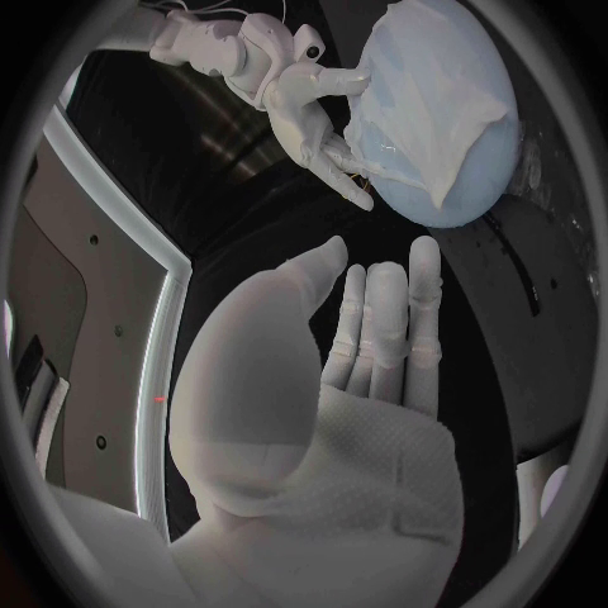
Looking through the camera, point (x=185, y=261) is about 138.4 cm away.
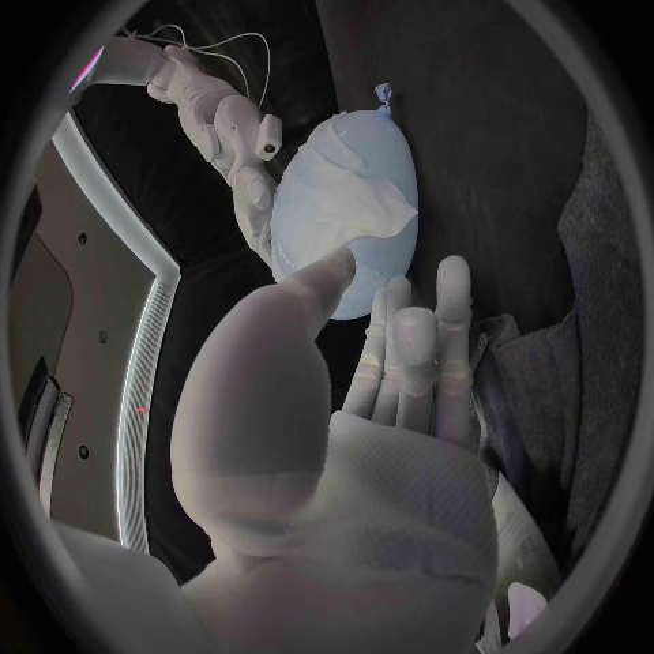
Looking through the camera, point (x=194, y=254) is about 130.7 cm away.
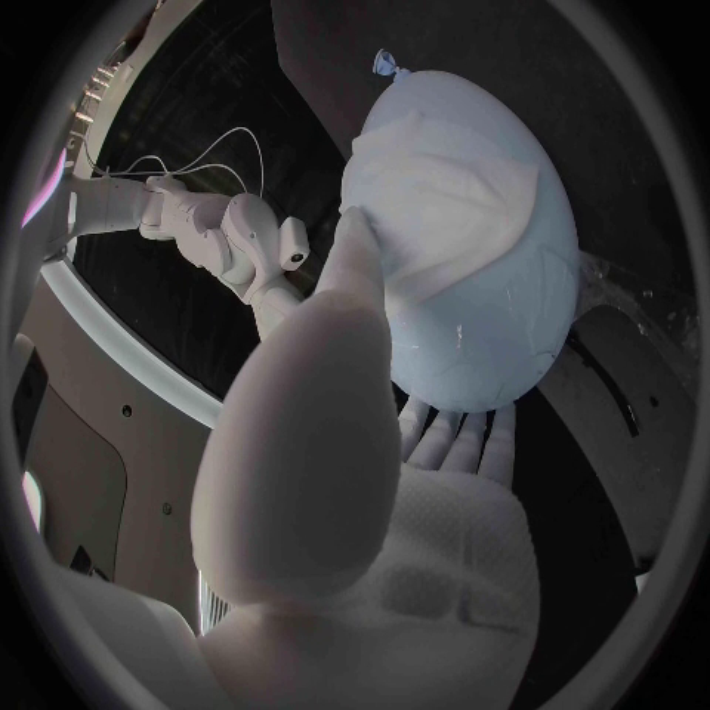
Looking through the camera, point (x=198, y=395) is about 126.1 cm away.
